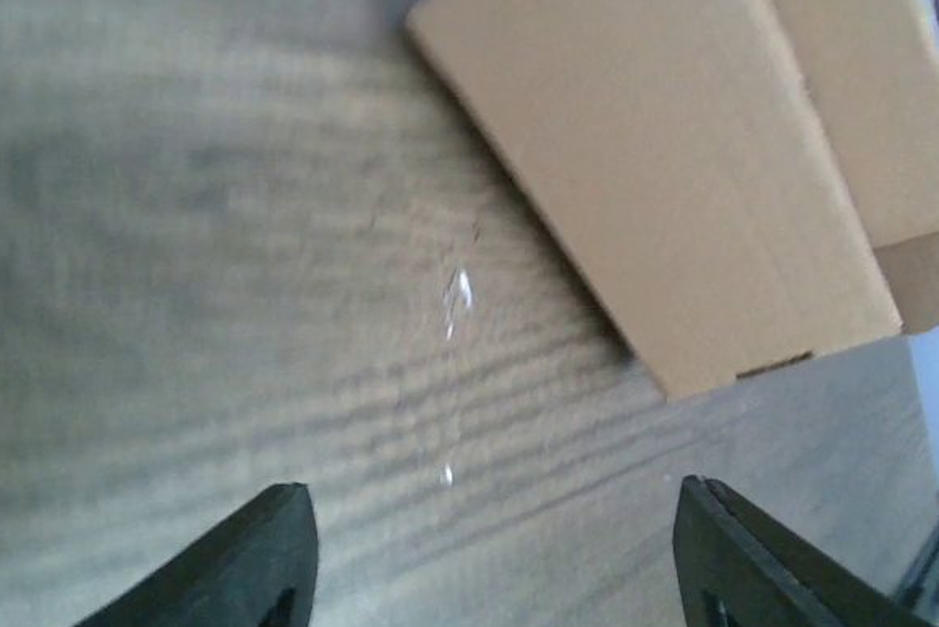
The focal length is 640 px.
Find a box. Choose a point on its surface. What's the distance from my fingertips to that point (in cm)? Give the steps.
Where the fingertips would meet: pixel (496, 518), depth ≈ 9.5 cm
Box: pixel (706, 78), depth ≈ 18.8 cm
Forward = object depth − fingertip depth = 18.8 − 9.5 = 9.3 cm
Right of the fingertips ≈ 6.3 cm
Down from the fingertips ≈ -9.7 cm
Total distance = √(forward² + right² + down²) = √(9.3² + 6.3² + (-9.7)²) = 14.8 cm
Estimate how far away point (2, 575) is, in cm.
12.3
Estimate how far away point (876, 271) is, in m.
0.21
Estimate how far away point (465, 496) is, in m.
0.21
